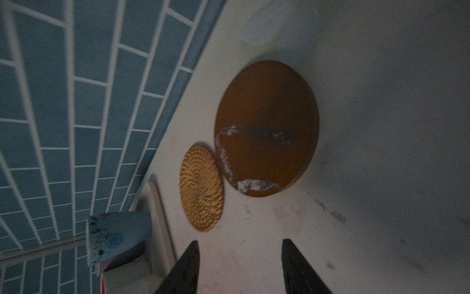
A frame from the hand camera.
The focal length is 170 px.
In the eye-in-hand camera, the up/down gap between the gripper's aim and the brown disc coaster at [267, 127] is 4 cm up.
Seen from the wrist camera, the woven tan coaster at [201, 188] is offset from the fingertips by 5 cm to the left.
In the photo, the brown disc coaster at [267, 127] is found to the right of the gripper.
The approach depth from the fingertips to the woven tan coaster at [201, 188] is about 11 cm.
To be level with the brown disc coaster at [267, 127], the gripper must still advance 7 cm.
